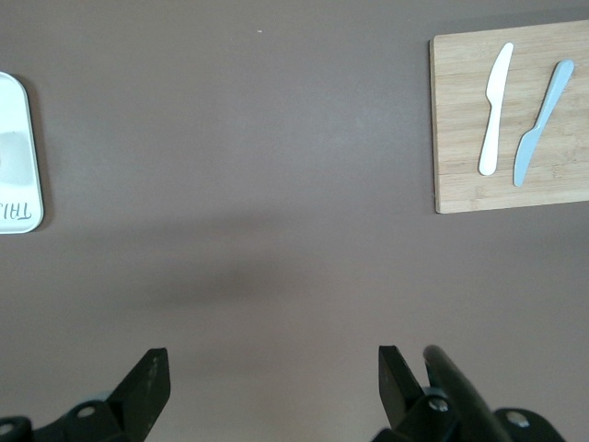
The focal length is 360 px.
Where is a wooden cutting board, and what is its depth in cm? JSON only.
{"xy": [463, 57], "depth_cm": 46.7}
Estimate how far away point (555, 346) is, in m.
0.545
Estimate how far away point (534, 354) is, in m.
0.547
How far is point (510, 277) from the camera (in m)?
0.528
